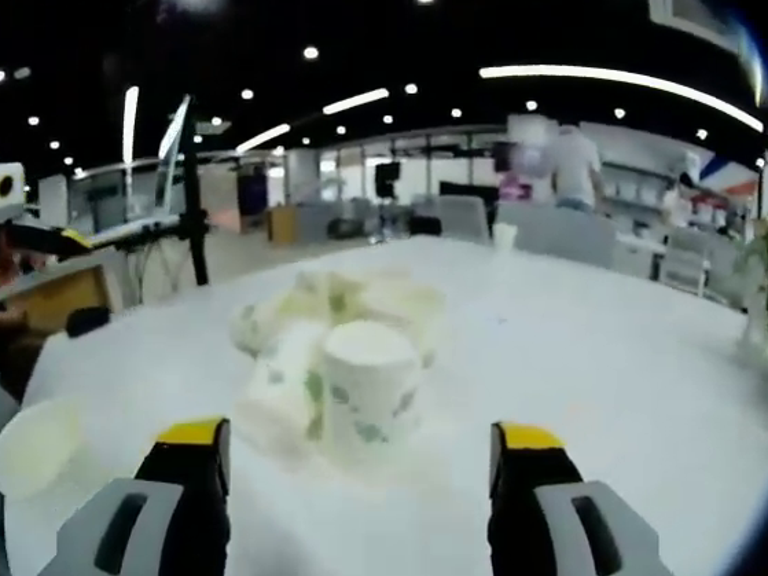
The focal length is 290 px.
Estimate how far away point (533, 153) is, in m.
2.25
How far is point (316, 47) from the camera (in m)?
2.28
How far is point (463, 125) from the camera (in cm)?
433.7
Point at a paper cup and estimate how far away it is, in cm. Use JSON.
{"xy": [371, 380], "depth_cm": 14.3}
